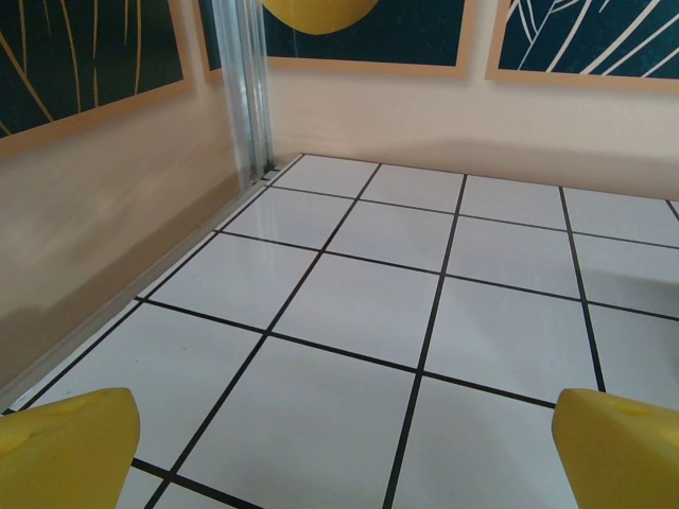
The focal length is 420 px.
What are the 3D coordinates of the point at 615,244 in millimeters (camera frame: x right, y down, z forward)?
(239, -11, 357)

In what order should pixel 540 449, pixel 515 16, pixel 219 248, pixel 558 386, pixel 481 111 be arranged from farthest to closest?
pixel 481 111
pixel 515 16
pixel 219 248
pixel 558 386
pixel 540 449

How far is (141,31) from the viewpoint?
35.9 centimetres

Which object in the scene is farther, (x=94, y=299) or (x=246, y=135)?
(x=246, y=135)

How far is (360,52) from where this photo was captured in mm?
454

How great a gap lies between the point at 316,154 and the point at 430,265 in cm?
26.5

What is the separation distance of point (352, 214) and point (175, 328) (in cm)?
19.6

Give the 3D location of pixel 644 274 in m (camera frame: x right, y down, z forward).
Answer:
(0.237, 0.013, 0.321)

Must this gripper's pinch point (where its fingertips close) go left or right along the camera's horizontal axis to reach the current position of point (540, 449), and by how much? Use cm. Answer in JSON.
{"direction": "right", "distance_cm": 9.9}

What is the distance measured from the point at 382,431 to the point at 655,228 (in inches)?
13.07

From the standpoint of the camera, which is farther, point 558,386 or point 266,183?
point 266,183

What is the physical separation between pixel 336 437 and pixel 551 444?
10.7 centimetres

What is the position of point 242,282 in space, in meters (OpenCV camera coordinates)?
(-0.072, 0.019, 0.318)

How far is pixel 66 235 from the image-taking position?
322 mm

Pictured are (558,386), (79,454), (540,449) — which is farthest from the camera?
(558,386)

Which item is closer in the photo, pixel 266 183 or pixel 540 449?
pixel 540 449

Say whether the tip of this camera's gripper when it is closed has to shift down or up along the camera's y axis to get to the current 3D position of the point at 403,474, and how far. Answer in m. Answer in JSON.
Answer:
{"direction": "down", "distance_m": 0.068}

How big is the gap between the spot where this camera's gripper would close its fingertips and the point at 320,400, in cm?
14.4

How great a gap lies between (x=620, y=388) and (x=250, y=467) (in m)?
0.205

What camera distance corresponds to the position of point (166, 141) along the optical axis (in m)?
0.410

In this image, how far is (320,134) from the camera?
520 millimetres

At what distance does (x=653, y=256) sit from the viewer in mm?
341

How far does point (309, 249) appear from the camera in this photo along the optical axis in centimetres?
35.4

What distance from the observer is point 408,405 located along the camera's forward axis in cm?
22.7

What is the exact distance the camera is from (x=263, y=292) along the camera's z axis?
1.011 ft

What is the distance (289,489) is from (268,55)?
45.7cm

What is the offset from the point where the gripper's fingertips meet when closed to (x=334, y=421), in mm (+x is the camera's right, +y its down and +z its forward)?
(-3, 52, 125)
